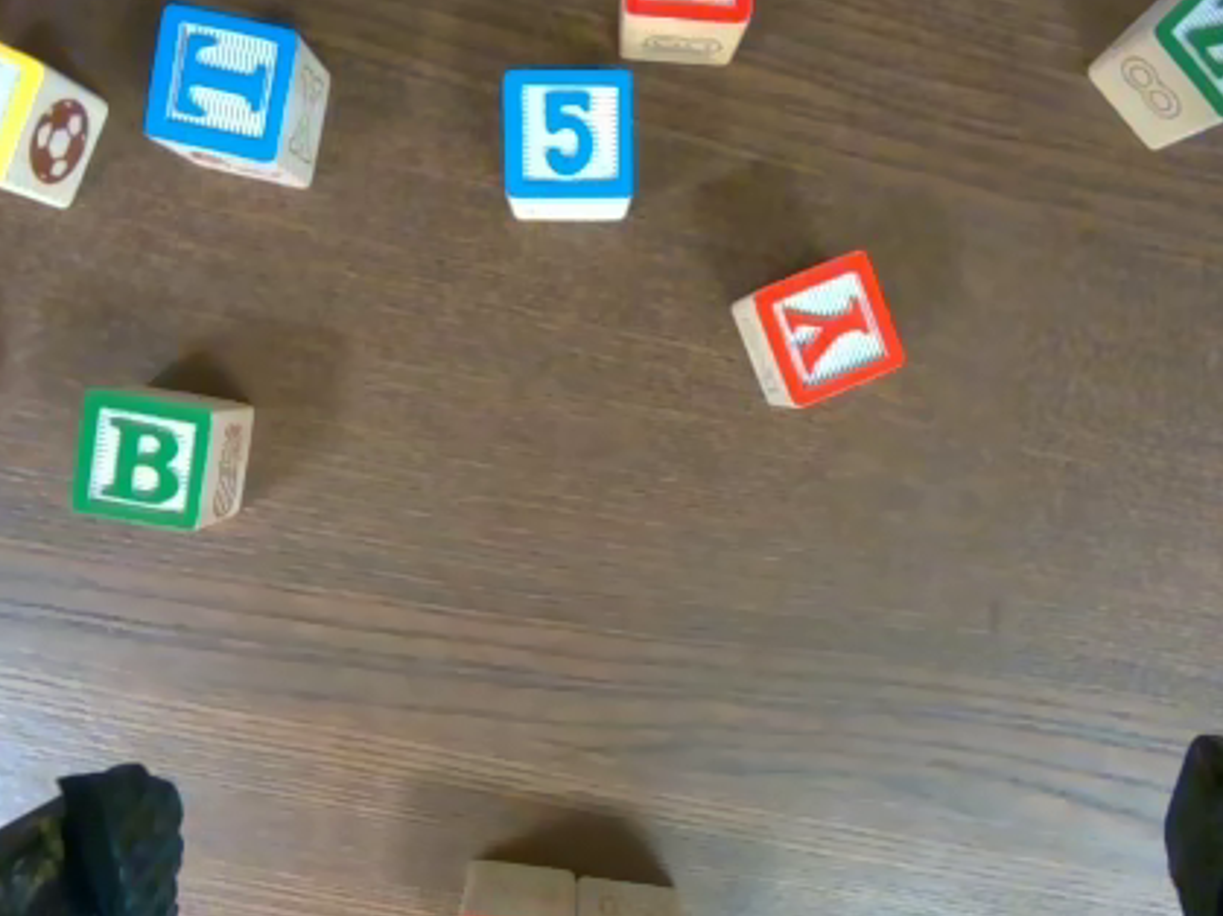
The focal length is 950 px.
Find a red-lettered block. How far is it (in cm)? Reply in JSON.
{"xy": [815, 319], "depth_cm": 22.9}
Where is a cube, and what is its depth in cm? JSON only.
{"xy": [240, 74], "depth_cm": 21.4}
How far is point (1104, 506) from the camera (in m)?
0.270
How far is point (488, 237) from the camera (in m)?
0.252
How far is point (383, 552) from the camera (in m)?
0.259
